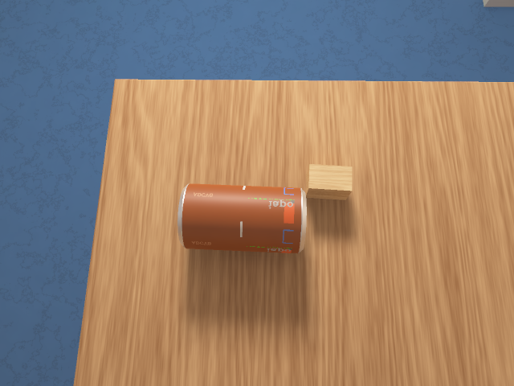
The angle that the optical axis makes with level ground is 73 deg.
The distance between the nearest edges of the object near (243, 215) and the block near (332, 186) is 7 mm.
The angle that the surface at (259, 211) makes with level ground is 2 deg.
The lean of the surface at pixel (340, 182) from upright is 90 deg.
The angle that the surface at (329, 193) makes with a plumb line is 1 deg.
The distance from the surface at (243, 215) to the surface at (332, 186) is 103 mm.
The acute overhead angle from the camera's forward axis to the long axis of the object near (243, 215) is 85 deg.
